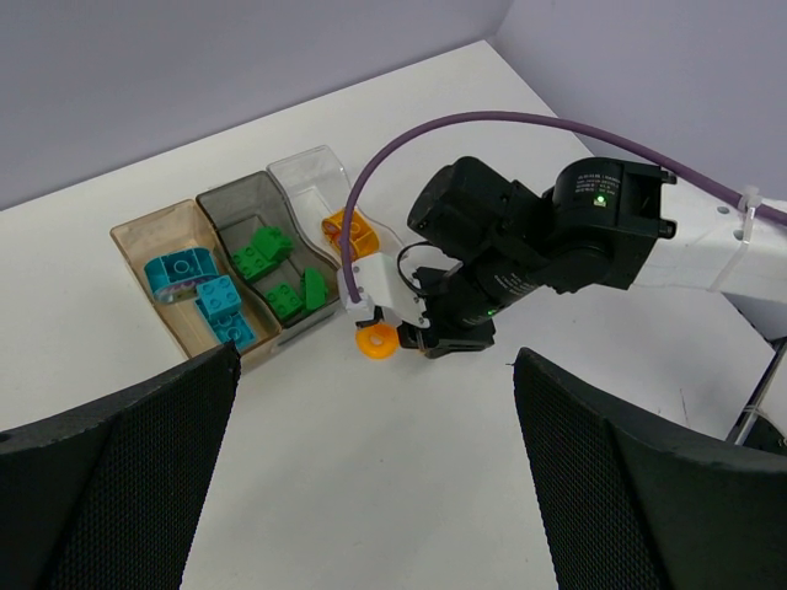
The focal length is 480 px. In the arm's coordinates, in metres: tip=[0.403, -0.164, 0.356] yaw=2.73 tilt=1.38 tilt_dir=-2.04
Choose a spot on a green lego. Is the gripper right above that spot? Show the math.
Green lego: at (315, 289)
Where the gripper would land: (273, 484)
Gap right in the picture: about 0.015 m
Gap up in the picture: about 0.186 m
Picture right, in the arm's axes = (cos(yaw), sin(yaw)) = (cos(2.73), sin(2.73)) = (-0.916, 0.400)
Picture up, in the arm's axes = (-sin(yaw), cos(yaw)) = (-0.400, -0.916)
Move = gap right * picture right + gap up * picture up = 0.015 * (-0.916, 0.400) + 0.186 * (-0.400, -0.916) = (-0.088, -0.164) m
Target = tip + move = (0.403, -0.164) + (-0.088, -0.164) = (0.315, -0.328) m
Distance to move = sqrt((-0.088)^2 + (-0.164)^2) = 0.186 m
Lined up (within 0.02 m)? 0.186 >= 0.02, so no
